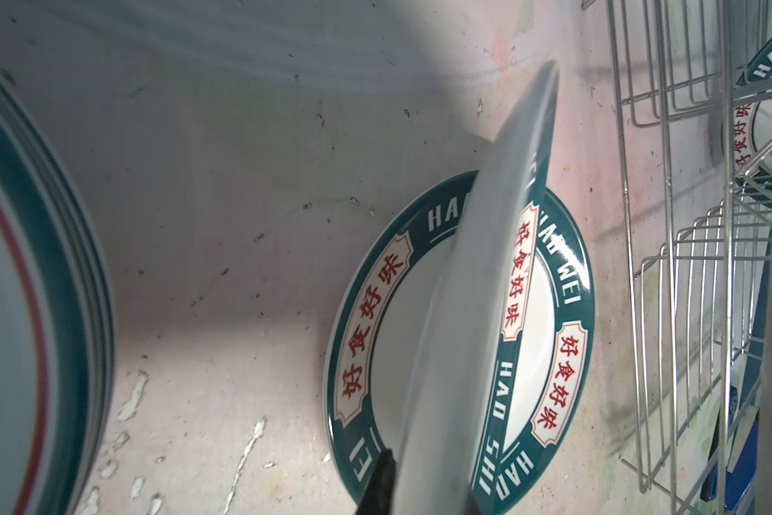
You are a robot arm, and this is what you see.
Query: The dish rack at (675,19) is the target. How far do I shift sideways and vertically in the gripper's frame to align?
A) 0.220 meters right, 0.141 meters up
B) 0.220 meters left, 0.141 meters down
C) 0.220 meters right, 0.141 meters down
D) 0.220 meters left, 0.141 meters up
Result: A) 0.220 meters right, 0.141 meters up
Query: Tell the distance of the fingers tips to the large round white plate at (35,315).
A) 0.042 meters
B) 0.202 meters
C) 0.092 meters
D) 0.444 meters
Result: C) 0.092 meters
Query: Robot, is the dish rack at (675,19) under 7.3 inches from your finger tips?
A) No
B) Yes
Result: A) No
